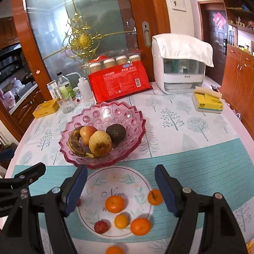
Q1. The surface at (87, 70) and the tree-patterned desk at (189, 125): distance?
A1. 51.0 cm.

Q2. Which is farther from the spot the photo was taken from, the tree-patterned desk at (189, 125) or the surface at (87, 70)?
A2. The surface at (87, 70).

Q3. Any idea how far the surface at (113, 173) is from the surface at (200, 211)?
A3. 27.8 cm.

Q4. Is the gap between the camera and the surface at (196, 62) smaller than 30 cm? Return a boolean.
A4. False

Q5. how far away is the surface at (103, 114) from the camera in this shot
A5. 45.0 cm.

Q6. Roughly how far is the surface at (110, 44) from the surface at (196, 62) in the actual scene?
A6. 46.5 cm.

